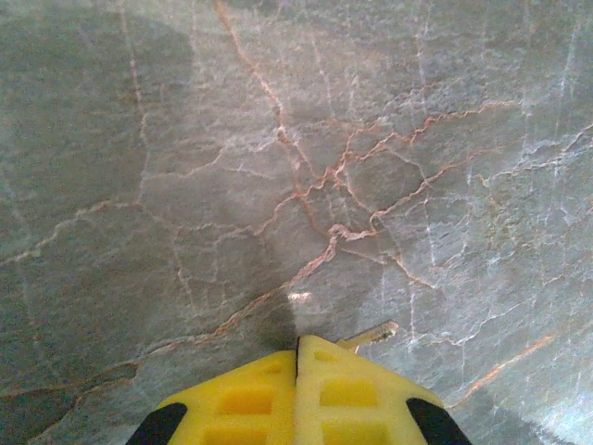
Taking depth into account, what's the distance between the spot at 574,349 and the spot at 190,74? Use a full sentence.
As the crow flies, the spot at 574,349 to the spot at 190,74 is 0.212 metres.
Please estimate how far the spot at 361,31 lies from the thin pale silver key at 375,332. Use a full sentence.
The Euclidean distance from the spot at 361,31 to the thin pale silver key at 375,332 measures 0.081 metres.
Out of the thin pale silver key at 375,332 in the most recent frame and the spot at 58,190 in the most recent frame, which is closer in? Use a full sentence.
Out of the thin pale silver key at 375,332 in the most recent frame and the spot at 58,190 in the most recent frame, closest to the camera is the spot at 58,190 in the most recent frame.
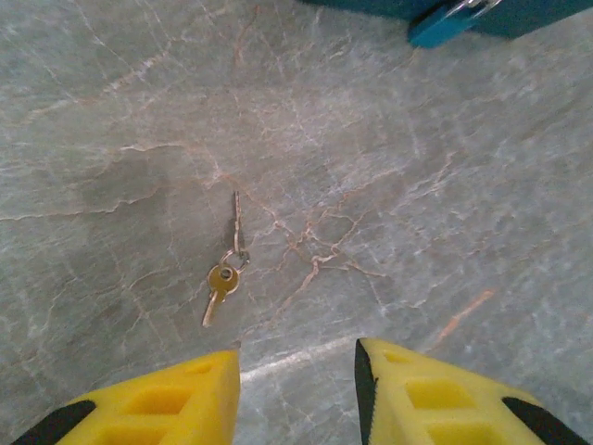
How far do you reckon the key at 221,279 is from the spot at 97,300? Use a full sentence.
The actual distance between the key at 221,279 and the spot at 97,300 is close to 0.052 metres.
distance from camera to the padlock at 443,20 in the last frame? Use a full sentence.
The picture puts the padlock at 443,20 in the last frame at a depth of 0.179 metres.
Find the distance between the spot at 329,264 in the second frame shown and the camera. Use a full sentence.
From the lens, the spot at 329,264 in the second frame shown is about 0.192 metres away.
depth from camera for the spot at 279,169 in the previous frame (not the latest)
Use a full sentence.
The distance between the lens and the spot at 279,169 in the previous frame (not the latest) is 0.079 metres.
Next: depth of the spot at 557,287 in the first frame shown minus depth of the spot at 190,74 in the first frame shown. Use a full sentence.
Measured from the camera, the spot at 557,287 in the first frame shown sits behind the spot at 190,74 in the first frame shown by 0.085 metres.
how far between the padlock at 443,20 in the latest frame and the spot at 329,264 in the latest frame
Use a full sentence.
The 3D distance between the padlock at 443,20 in the latest frame and the spot at 329,264 in the latest frame comes to 0.134 metres.
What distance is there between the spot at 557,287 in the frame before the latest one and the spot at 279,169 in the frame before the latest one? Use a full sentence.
As the crow flies, the spot at 557,287 in the frame before the latest one to the spot at 279,169 in the frame before the latest one is 0.139 metres.
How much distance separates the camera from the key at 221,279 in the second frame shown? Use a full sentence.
The scene depth at the key at 221,279 in the second frame shown is 0.169 metres.
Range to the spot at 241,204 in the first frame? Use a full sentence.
The spot at 241,204 in the first frame sits 0.078 metres from the camera.
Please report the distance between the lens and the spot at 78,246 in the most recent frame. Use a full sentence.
Along the camera's viewing axis, the spot at 78,246 in the most recent frame is 0.145 metres out.
